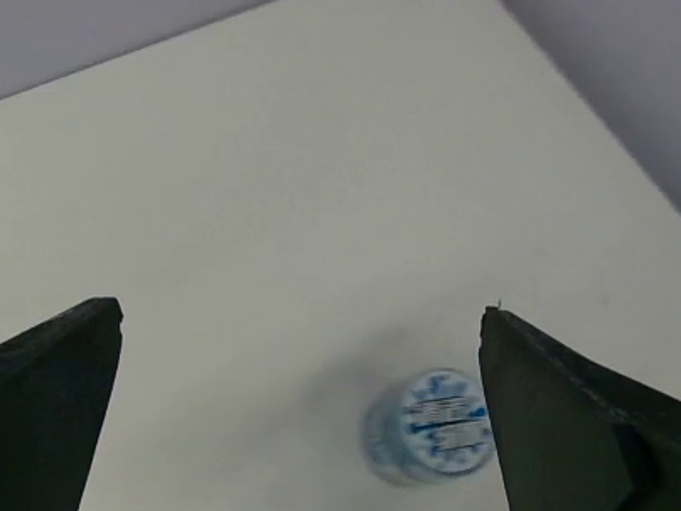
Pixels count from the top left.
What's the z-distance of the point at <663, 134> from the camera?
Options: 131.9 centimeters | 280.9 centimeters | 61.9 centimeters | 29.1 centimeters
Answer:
61.9 centimeters
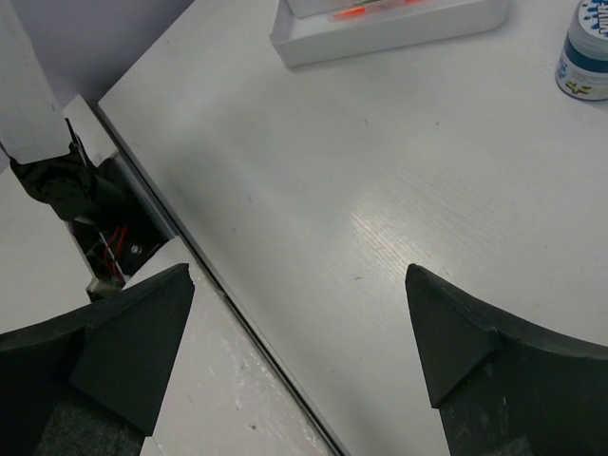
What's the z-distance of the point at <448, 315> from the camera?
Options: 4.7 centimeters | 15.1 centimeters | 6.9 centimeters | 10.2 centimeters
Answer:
10.2 centimeters
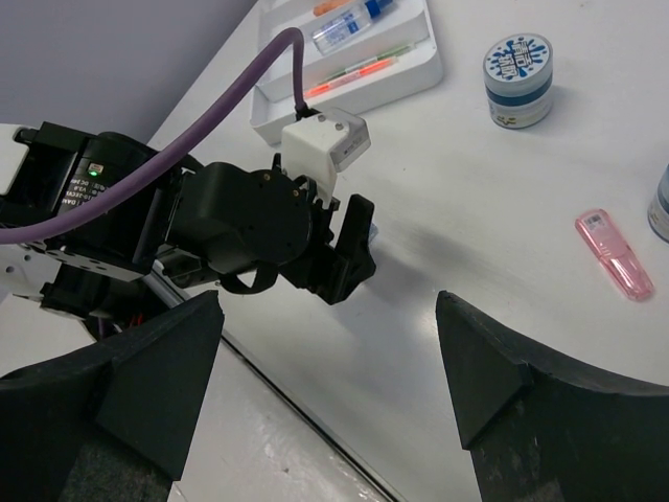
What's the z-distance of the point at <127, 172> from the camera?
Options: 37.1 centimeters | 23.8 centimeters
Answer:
23.8 centimeters
